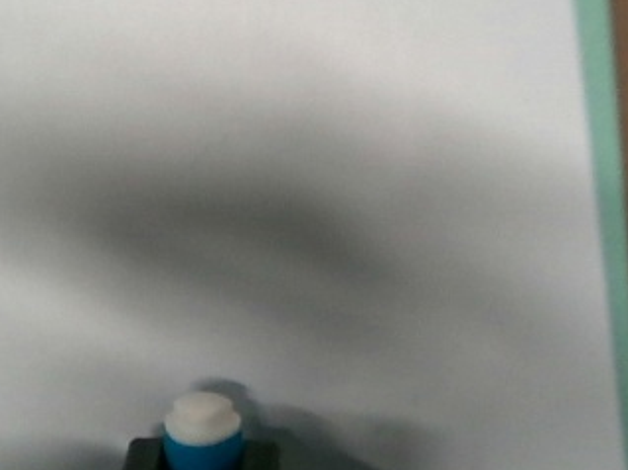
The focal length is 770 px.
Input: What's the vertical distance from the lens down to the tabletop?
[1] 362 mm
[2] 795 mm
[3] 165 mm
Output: [3] 165 mm
